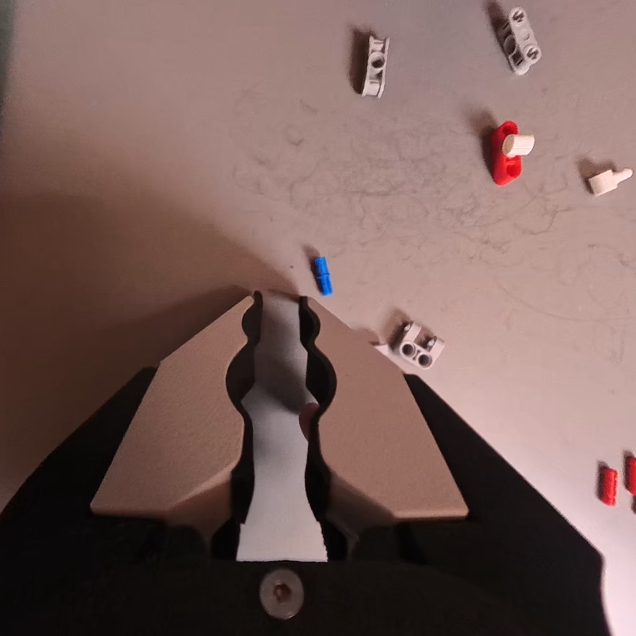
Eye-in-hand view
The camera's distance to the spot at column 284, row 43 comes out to 16.1 cm.
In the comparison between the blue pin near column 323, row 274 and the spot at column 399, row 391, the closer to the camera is the spot at column 399, row 391.
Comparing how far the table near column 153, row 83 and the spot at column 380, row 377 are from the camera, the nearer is the spot at column 380, row 377.
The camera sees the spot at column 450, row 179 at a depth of 16.8 cm.
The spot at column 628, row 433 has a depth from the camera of 17.5 cm.
